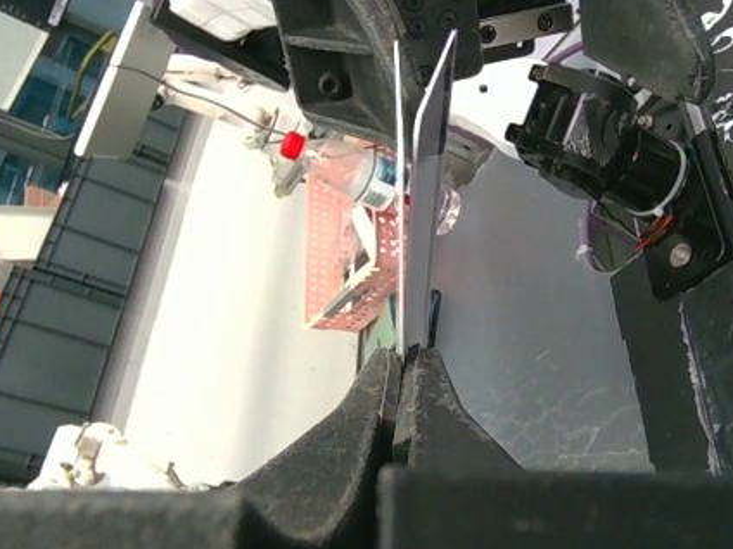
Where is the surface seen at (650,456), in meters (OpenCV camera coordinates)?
(0.200, 0.128, 0.510)

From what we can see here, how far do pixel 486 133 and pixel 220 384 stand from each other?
1484 millimetres

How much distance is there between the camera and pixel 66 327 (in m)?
2.353

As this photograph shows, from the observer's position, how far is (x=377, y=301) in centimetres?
96.0

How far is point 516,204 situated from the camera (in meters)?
0.804

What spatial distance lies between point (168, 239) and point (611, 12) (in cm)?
260.5

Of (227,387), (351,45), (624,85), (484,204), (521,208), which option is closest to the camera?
(351,45)

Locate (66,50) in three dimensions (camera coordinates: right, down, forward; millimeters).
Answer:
(-1166, -880, 3056)

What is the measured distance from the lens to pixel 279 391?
1.589 m

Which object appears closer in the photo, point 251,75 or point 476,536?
point 476,536

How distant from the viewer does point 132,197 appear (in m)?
2.718

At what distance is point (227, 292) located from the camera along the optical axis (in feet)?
7.063

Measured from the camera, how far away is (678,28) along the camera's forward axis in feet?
0.558

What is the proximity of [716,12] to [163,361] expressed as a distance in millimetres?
1986

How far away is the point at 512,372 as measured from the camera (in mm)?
706

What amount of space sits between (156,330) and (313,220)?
4.665 feet

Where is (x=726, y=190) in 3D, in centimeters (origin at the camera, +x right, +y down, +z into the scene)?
(27.0, -6.3, 53.5)

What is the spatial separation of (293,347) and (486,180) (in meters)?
0.826

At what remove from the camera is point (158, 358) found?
2.333 meters

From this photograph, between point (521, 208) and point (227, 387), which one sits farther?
point (227, 387)

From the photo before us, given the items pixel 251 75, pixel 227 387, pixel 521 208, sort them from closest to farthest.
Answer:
pixel 251 75, pixel 521 208, pixel 227 387

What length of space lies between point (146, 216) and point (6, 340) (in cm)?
65.1

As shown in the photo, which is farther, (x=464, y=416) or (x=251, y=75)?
(x=251, y=75)
